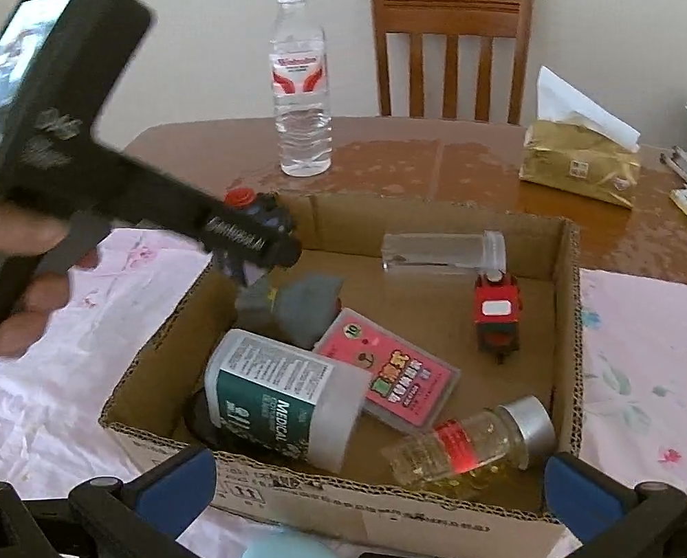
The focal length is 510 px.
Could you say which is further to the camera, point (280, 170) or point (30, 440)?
point (280, 170)

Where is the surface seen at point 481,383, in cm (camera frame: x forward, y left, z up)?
(32.8, -9.2, -6.9)

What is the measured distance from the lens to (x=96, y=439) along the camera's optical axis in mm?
334

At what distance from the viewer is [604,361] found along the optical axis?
34.3 cm

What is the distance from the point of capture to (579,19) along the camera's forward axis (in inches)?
41.41

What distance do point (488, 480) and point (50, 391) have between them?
348 millimetres

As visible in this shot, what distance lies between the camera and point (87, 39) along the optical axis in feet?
0.460

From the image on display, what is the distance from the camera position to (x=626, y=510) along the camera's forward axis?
0.270 feet

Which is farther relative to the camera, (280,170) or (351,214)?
(280,170)

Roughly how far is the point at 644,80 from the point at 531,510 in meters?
1.260

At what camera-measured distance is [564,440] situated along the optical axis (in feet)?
0.775

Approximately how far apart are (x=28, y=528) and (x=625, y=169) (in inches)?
21.78

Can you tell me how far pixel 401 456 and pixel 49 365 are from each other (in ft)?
1.072

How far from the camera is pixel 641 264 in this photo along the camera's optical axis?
1.396ft

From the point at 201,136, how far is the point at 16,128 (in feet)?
2.032

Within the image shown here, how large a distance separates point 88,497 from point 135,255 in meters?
0.455

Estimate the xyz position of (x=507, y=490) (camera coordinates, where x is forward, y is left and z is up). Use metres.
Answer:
(0.263, -0.093, -0.120)

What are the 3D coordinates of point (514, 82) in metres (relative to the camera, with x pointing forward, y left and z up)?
(1.139, -0.404, 0.489)

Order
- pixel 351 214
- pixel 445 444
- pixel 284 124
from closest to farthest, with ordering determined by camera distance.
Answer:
pixel 445 444 → pixel 351 214 → pixel 284 124

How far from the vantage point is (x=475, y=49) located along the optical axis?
1.139 m

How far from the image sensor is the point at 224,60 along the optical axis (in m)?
1.336

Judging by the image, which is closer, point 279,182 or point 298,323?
point 298,323

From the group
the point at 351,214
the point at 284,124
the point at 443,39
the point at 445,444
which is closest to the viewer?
the point at 445,444
